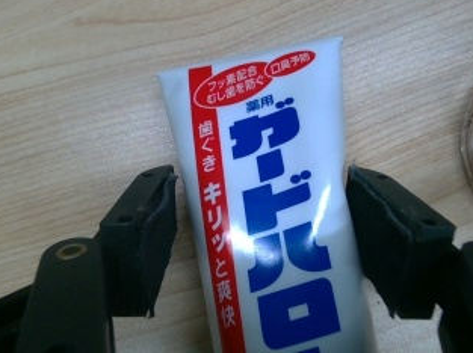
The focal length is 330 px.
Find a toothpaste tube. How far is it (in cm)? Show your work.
Position in the image: (253, 106)
Edge pixels: (191, 212), (344, 195)
Size in the image = sqrt((344 - 191)^2 + (212 - 195)^2) = 154 px
Physical size ≈ 4.1 cm
Depth = focal length * physical size / size in the image = 330 * 4.1 / 154 = 8.8 cm
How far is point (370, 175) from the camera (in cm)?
8.6
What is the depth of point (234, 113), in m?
0.095
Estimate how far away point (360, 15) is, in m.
0.119
